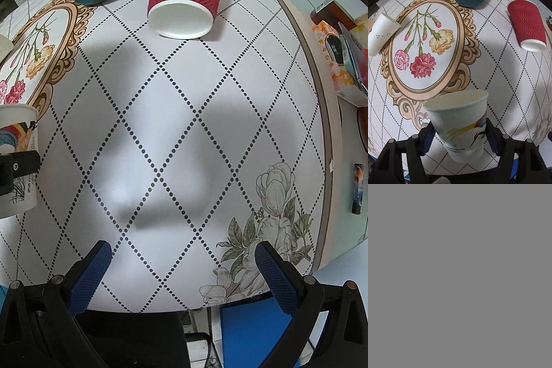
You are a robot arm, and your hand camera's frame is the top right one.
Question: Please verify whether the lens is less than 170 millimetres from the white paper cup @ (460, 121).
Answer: yes

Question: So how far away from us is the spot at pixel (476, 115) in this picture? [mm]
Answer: The spot at pixel (476, 115) sits about 73 millimetres away.

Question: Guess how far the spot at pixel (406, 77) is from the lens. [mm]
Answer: The depth is 135 millimetres.

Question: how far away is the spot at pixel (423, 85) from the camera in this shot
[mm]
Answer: About 137 millimetres.

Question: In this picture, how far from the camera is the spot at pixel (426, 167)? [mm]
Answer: The depth is 151 millimetres.

